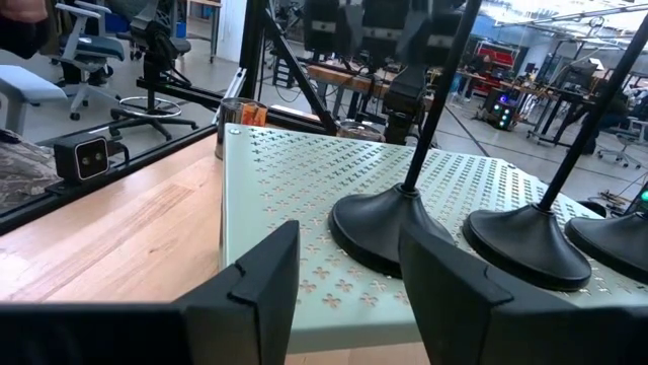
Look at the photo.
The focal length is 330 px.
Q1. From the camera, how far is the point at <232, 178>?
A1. 19.5 centimeters

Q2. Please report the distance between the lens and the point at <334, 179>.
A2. 22.2 centimeters

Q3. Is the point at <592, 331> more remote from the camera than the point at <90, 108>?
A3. no

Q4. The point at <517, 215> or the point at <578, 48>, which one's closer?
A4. the point at <517, 215>

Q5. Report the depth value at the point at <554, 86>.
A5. 460.7 centimeters

